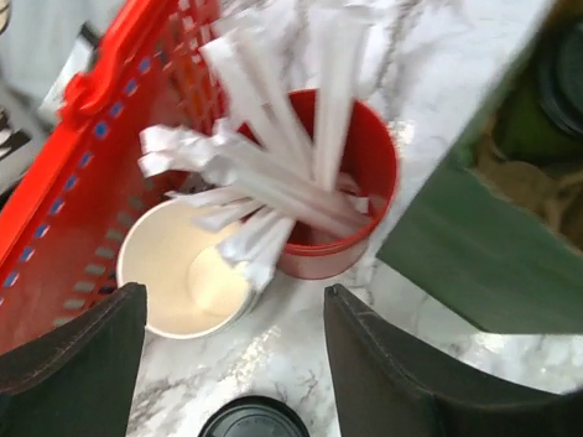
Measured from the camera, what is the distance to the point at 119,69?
227 millimetres

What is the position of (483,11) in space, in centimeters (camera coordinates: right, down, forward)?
(18.5, -20.0, 48.6)

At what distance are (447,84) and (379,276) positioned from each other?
0.194m

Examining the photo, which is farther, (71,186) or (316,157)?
(316,157)

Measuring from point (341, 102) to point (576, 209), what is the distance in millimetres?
212

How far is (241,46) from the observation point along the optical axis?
0.264m

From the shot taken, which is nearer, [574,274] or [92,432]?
[92,432]

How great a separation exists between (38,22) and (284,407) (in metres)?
0.323

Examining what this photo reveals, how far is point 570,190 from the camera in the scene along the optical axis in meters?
0.377

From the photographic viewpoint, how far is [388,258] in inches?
15.96

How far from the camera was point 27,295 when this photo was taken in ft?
0.872

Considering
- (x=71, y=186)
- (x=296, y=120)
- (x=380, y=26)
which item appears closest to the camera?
(x=71, y=186)

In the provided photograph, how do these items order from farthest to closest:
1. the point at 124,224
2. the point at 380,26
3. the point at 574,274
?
the point at 380,26, the point at 124,224, the point at 574,274

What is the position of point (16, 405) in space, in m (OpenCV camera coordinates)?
(-0.038, 0.026, 0.063)

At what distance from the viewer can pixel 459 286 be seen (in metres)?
0.329

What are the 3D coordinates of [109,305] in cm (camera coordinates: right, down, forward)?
(-4.5, 2.1, 11.6)

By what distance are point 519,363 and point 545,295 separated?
0.205 metres

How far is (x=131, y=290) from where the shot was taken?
13.0cm

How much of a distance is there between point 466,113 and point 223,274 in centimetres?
26.8

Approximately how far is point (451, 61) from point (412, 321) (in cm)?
24.9

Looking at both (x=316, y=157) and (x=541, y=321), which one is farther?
(x=316, y=157)

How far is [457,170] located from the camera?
19.0 centimetres

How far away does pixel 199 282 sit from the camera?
40.0cm
